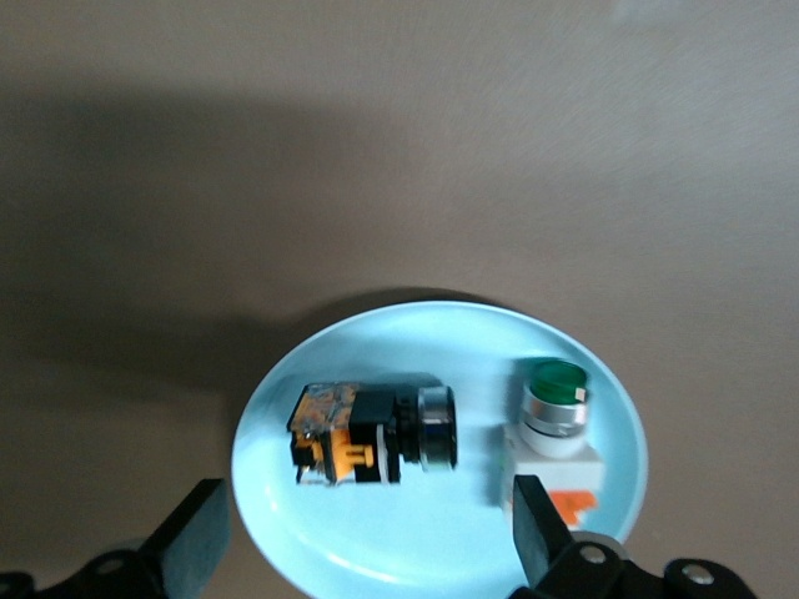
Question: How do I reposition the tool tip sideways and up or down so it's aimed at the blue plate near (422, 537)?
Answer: right by 2.0 centimeters / down by 6.6 centimeters

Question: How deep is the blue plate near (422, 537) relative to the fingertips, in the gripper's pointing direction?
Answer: 8.2 centimeters

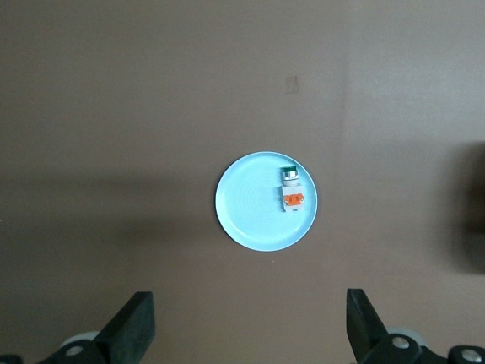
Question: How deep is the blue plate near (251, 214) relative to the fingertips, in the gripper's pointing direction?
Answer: 44.5 centimeters

